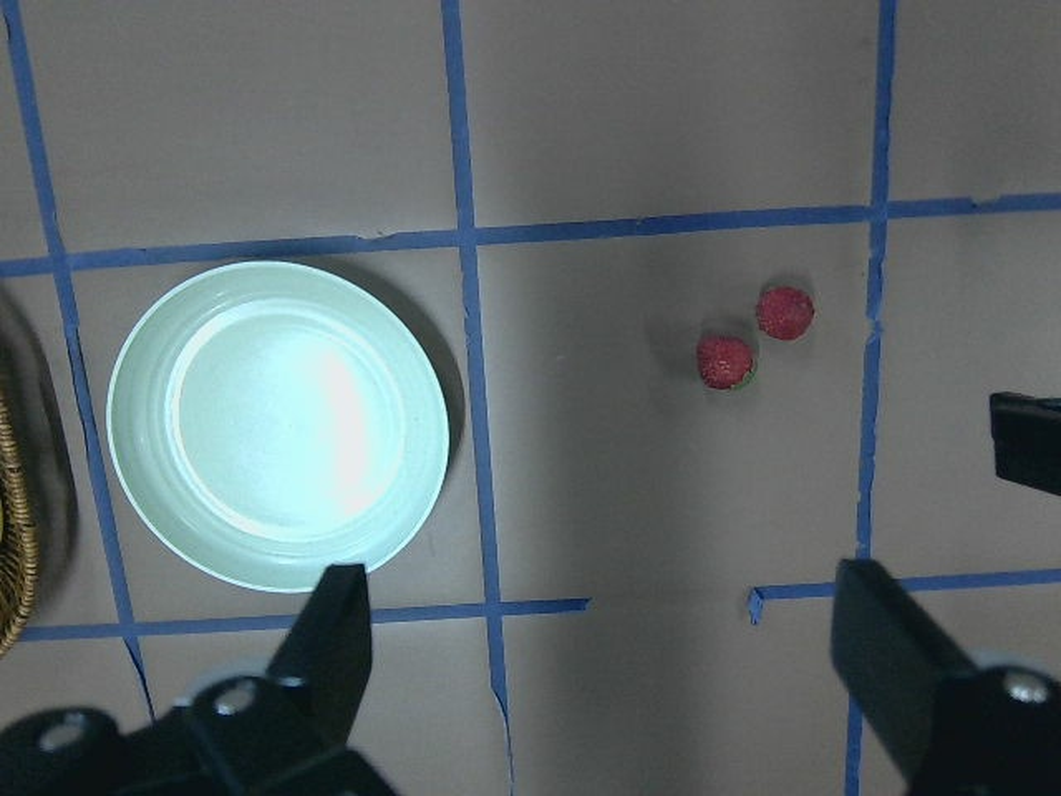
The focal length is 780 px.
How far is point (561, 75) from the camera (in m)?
0.431
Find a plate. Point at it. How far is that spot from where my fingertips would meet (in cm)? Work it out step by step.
Where the fingertips would meet: at (599, 582), depth ≈ 15.9 cm
Plate: at (277, 430), depth ≈ 47.2 cm
Ahead = object depth − fingertip depth = 47.2 − 15.9 = 31.3 cm
Right of the fingertips ≈ -17.3 cm
Down from the fingertips ≈ -1.7 cm
Total distance = √(ahead² + right² + down²) = √(31.3² + (-17.3)² + (-1.7)²) = 35.8 cm
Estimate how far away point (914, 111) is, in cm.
43.7
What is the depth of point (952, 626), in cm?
51.2
